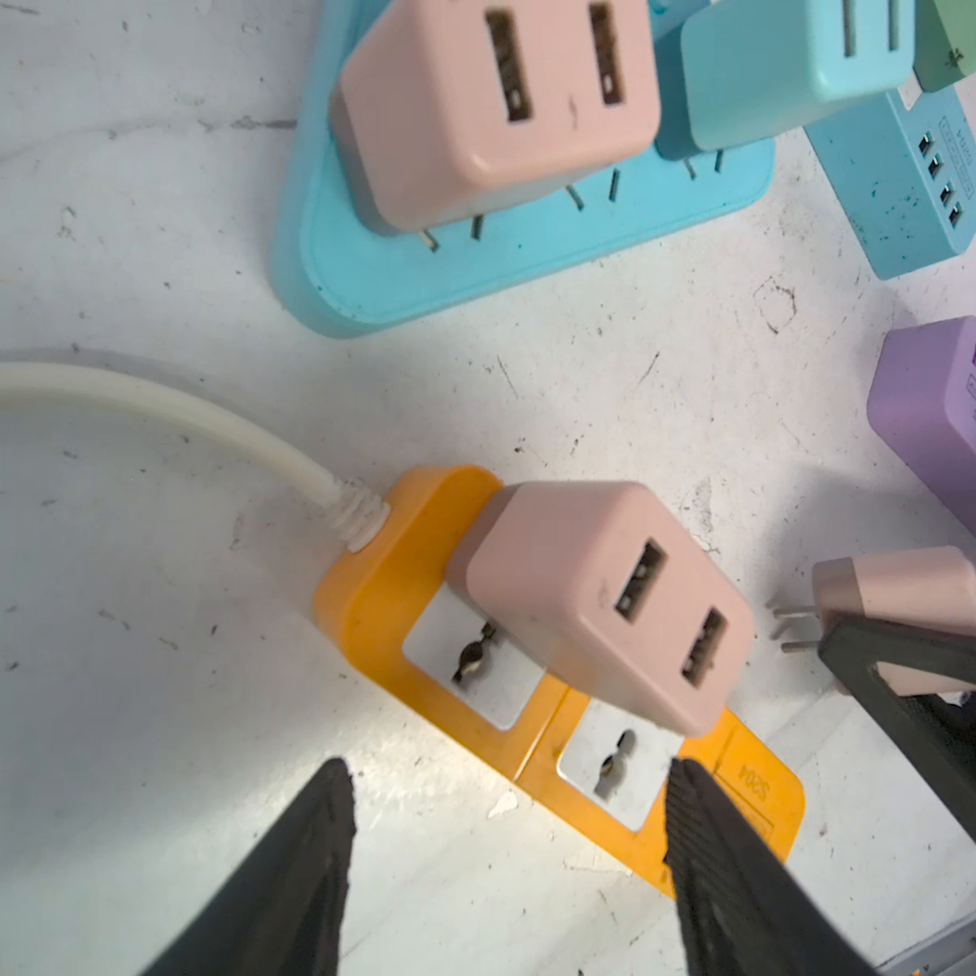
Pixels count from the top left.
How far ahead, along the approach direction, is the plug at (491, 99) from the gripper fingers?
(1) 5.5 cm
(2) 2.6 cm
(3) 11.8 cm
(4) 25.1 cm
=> 2
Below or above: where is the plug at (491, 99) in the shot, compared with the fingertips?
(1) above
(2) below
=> 1
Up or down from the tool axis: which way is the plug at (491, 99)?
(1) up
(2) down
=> 1
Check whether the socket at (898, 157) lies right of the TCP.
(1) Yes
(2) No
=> 1
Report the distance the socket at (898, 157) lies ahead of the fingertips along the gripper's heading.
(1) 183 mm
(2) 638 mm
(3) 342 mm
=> 1
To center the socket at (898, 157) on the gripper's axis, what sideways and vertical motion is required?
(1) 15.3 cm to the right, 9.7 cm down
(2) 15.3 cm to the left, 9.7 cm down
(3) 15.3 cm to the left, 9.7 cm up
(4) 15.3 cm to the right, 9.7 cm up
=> 4
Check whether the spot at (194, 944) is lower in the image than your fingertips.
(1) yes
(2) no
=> 1
